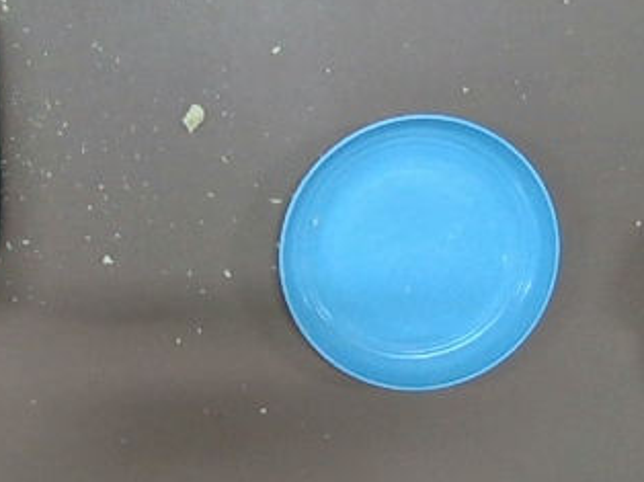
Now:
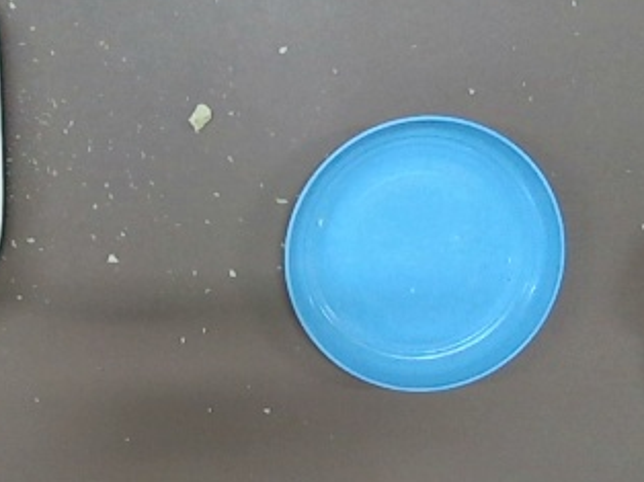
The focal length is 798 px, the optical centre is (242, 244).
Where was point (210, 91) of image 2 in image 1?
[203, 91]
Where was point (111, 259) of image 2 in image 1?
[106, 260]
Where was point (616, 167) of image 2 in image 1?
[610, 164]
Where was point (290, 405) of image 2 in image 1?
[286, 404]
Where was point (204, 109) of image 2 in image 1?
[197, 110]
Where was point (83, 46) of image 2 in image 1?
[76, 47]
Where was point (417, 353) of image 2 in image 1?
[413, 352]
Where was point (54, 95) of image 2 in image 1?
[48, 97]
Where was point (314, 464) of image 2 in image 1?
[311, 464]
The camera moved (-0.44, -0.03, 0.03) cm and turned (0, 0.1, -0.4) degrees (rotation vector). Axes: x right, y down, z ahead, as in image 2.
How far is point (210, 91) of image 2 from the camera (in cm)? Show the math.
Same point in image 1: (203, 91)
Lens distortion: small
Without the rotation = (203, 91) rotated by (0, -0.1, 0.4) degrees = (203, 91)
Shift in x = 203 − 210 = -7 px, too small to triangulate
Depth ≈ 56.6 cm
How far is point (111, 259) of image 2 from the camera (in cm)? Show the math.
Same point in image 1: (106, 260)
Lens distortion: small
Without the rotation = (106, 260) rotated by (0, -0.1, 0.4) degrees = (104, 259)
Shift in x = 104 − 111 = -7 px, too small to triangulate
Depth ≈ 58.7 cm
